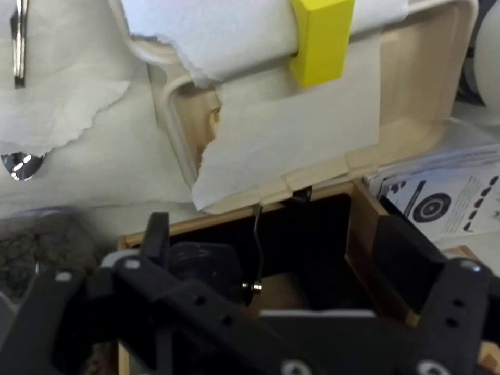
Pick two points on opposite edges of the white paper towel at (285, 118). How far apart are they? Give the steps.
Actual span ≈ 13.5 cm
Endpoints: (205, 149), (380, 83)
Span in the image = √((380 − 205)² + (149 − 83)²) = 187 px
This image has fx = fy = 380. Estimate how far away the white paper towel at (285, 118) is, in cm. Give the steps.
Distance = focal length × actual span / span in the image = 380 × 13.5 / 187 = 27.4 cm
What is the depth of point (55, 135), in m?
0.304
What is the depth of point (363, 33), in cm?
25.2
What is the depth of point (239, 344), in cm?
7.6
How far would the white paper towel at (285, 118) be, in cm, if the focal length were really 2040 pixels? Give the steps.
Distance = focal length × actual span / span in the image = 2040 × 13.5 / 187 = 147.3 cm
